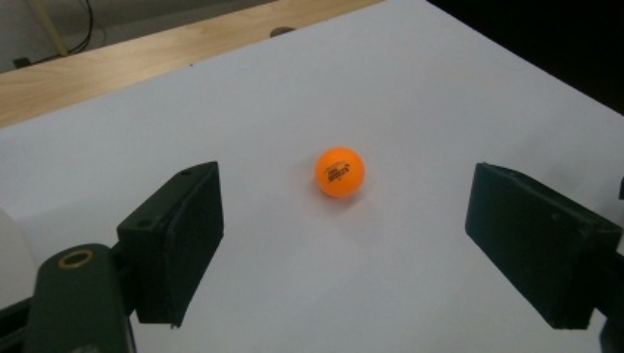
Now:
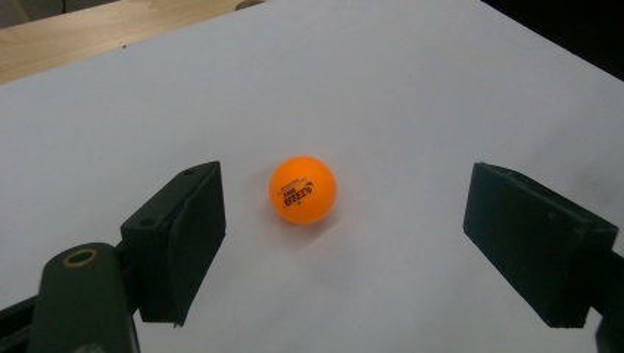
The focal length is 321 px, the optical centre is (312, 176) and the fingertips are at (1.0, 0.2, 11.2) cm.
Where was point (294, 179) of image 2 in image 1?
[336, 162]
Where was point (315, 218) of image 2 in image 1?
[348, 193]
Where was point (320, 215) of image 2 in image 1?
[351, 191]
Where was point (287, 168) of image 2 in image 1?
[330, 154]
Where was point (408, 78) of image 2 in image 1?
[414, 92]
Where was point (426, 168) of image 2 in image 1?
[431, 162]
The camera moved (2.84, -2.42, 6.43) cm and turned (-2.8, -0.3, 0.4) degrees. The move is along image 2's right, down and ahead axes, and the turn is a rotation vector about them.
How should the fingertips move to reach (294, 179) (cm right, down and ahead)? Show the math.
Same point in image 1: (336, 162)
Lens distortion: small
Without the rotation = (336, 162) rotated by (2.8, 0.3, -0.4) degrees = (338, 146)
Parallax in x = 338 - 294 = 44 px
Pixels from centre = 338 - 312 = 26 px
Depth = (focal length * move right - pixels from centre * move ahead) / parallax = (321 * 2.84 - 26 * 6.43) / 44 = (911.64 - 167.18) / 44 = 744.46 / 44 = 16.9 cm
Right of the camera = (x - centre x) * depth / focal length = (294 - 312) * 16.9 / 321 = -0.9 cm
Down from the camera = (y - centre y) * depth / focal length = (179 - 176) * 16.9 / 321 = 0.2 cm
Offset = (right, down, depth) - fingertips = (-0.9, 0.2, 16.9) - (1.0, 0.2, 11.2) = (-1.9, 0.0, 5.7) cm
If I closed now, would that point be between the fingertips? no
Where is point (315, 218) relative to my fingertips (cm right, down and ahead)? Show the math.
Same point in image 1: (348, 193)
Lens distortion: small
Without the rotation = (348, 193) rotated by (2.8, 0.3, -0.4) degrees = (350, 177)
Parallax in y = 177 - 218 = -41 px
Pixels from centre = 177 - 176 = 1 px
Depth = (focal length * move down - pixels from centre * move ahead) / parallax = (321 * (-2.42) - 1 * 6.43) / (-41) = (-776.82 - 6.43) / (-41) = -783.25 / (-41) = 19.1 cm
Right of the camera = (x - centre x) * depth / focal length = (315 - 312) * 19.1 / 321 = 0.2 cm
Down from the camera = (y - centre y) * depth / focal length = (218 - 176) * 19.1 / 321 = 2.5 cm
Offset = (right, down, depth) - fingertips = (0.2, 2.5, 19.1) - (1.0, 0.2, 11.2) = (-0.8, 2.3, 7.9) cm
If I closed now, would that point be between the fingertips? no
